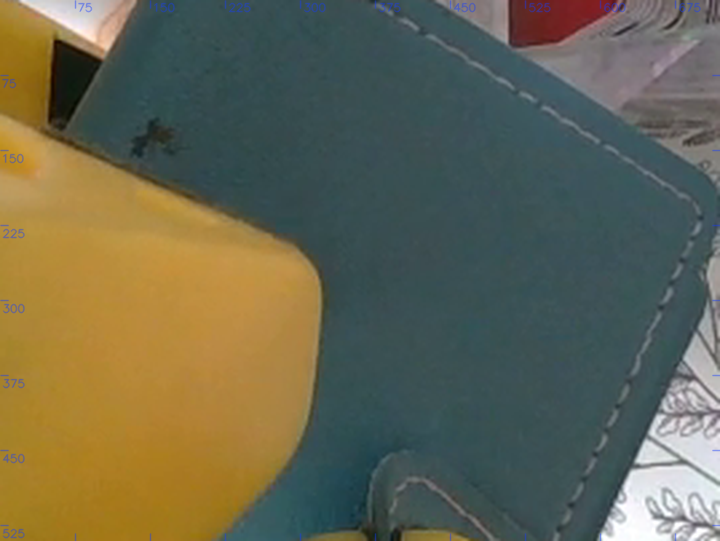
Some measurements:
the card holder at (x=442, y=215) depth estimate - 10.3 centimetres.
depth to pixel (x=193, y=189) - 9.7 centimetres.
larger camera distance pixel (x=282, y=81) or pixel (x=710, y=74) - Pixel (x=710, y=74).
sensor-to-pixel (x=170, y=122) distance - 9.5 centimetres.
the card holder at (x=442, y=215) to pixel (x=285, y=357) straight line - 3.3 centimetres.
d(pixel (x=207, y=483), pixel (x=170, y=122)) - 3.8 centimetres.
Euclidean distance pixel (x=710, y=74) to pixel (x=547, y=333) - 9.6 centimetres.
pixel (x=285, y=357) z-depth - 7.5 centimetres.
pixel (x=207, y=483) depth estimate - 7.0 centimetres.
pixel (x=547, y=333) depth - 10.7 centimetres.
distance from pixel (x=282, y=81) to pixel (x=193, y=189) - 1.3 centimetres.
